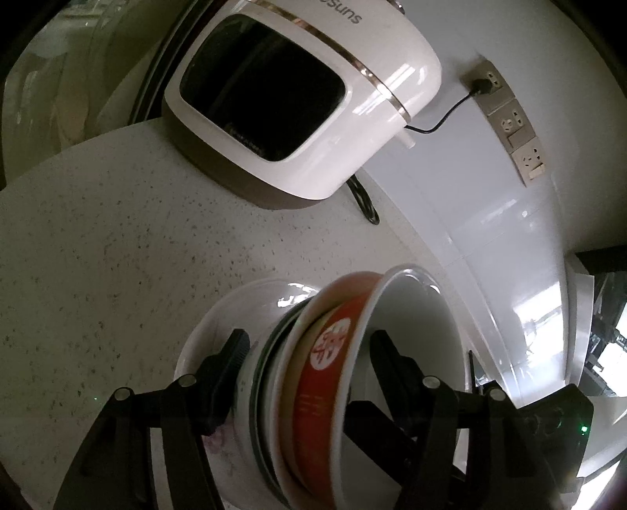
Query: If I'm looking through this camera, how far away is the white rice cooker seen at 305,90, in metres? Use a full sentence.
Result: The range from the camera to the white rice cooker seen at 305,90 is 0.125 m.
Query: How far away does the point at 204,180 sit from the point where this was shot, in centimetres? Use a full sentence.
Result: The z-distance from the camera to the point at 204,180 is 20.0 cm.
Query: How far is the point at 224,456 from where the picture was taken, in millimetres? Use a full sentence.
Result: The z-distance from the camera to the point at 224,456 is 100 mm.
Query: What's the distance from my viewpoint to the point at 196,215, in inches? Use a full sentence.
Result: The depth of the point at 196,215 is 7.0 in.
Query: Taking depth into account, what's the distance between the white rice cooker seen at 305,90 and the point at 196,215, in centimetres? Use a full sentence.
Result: The 3D distance between the white rice cooker seen at 305,90 and the point at 196,215 comes to 12.7 cm.
